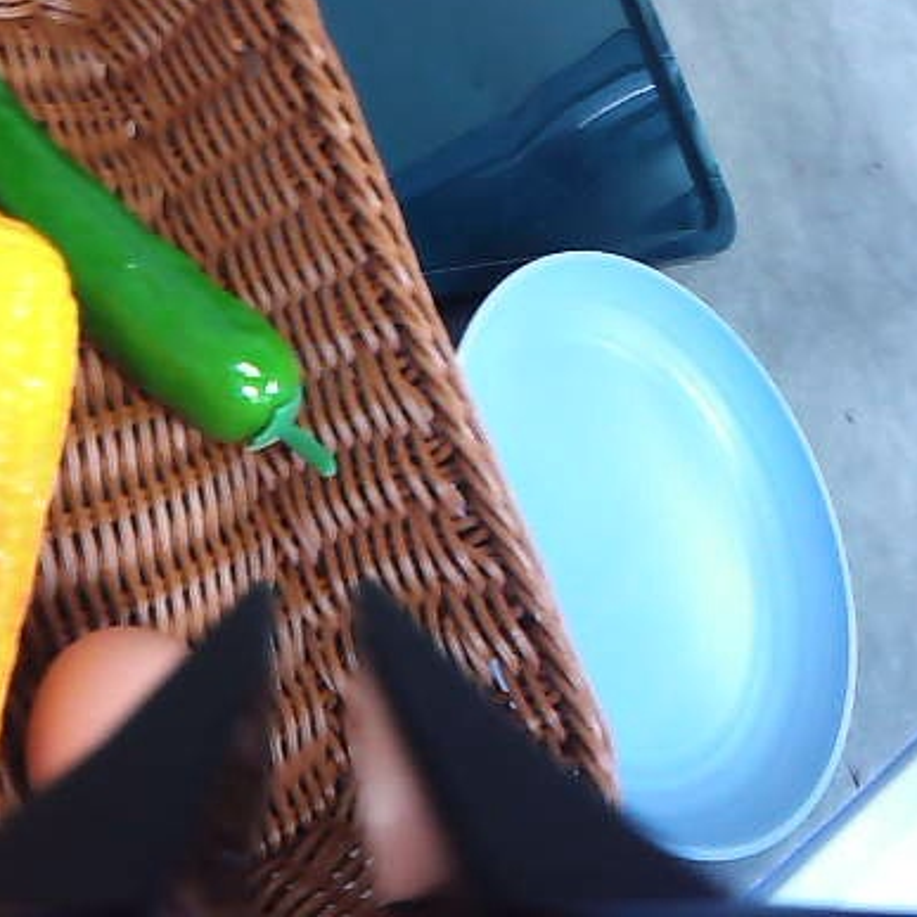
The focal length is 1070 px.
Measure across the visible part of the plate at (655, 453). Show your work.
True size ≈ 20.2 cm
Opposite edges: (579, 255), (792, 828)
Apparent size = √((792 - 579)² + (828 - 255)²) = 611 px
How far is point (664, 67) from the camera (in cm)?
50.1
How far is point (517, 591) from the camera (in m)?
0.268
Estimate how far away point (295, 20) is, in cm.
28.5
